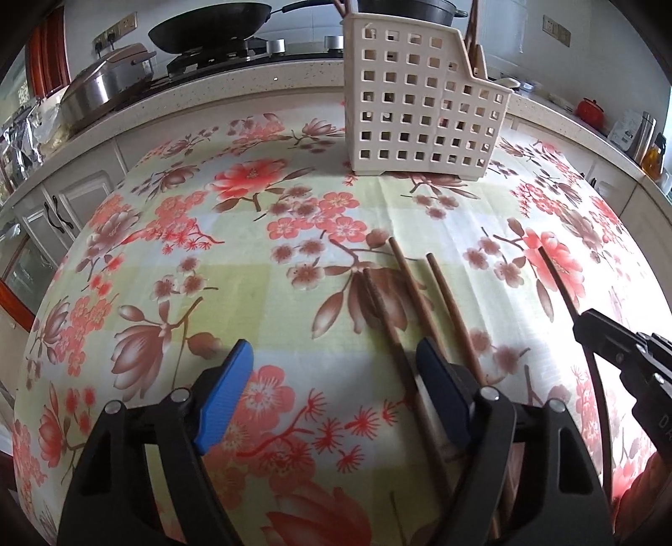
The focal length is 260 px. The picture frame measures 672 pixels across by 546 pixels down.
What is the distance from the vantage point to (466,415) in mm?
65

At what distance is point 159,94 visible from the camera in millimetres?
255

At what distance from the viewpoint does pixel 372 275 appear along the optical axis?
15.4 centimetres

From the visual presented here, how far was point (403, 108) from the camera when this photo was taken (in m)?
0.172

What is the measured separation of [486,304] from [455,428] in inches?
3.72

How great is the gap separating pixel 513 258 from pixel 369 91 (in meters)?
0.169

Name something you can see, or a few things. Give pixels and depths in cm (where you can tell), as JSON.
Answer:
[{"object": "frying pan", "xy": [209, 30]}, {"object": "red pot", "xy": [590, 111]}, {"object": "white perforated utensil basket", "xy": [420, 105], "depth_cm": 16.8}, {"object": "steel pan", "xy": [105, 80]}]

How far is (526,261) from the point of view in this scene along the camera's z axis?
161 mm

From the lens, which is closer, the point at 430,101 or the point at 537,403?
the point at 537,403

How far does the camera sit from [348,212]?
0.631 ft

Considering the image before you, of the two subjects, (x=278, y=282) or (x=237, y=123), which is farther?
(x=237, y=123)

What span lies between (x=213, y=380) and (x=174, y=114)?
421 mm

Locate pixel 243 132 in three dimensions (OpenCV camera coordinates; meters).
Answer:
(-0.131, -0.206, 0.314)

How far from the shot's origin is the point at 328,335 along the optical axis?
13.1cm

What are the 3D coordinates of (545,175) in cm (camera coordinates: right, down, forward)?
(31.1, -14.9, 26.7)

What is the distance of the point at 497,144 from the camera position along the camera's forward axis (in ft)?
1.047

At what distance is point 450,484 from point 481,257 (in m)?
0.145

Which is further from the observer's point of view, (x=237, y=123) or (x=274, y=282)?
(x=237, y=123)
